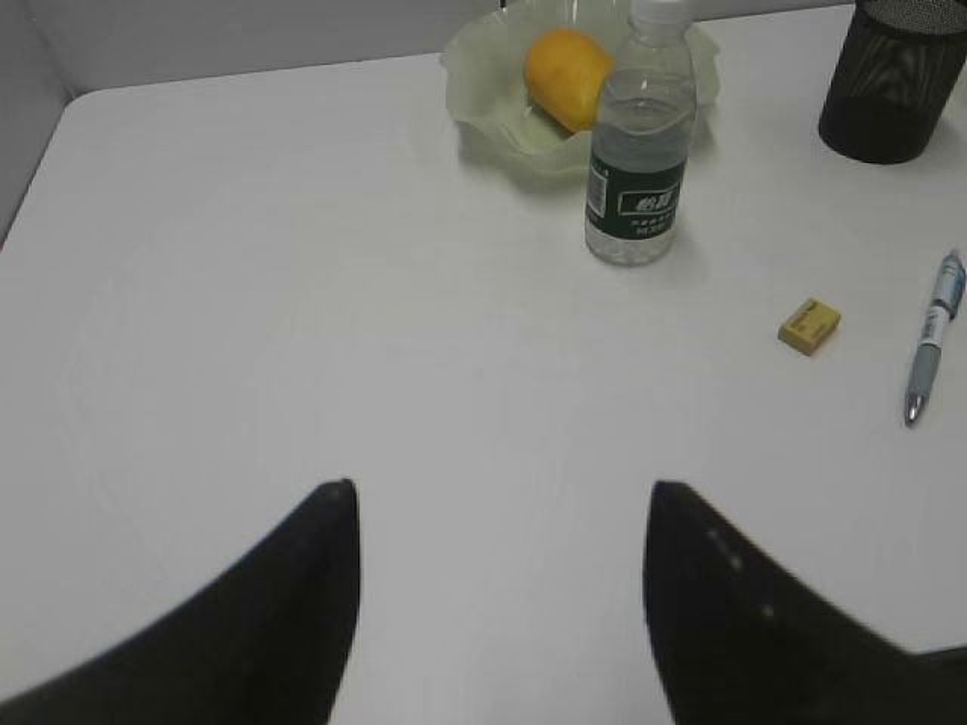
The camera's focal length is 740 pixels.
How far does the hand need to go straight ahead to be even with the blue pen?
33.6 cm
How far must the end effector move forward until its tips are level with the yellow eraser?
31.8 cm
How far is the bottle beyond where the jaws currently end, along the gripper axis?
33.3 cm
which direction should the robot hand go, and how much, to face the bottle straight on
8.5 cm right; 4.8 cm up
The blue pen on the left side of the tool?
nope
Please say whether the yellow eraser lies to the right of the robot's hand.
yep
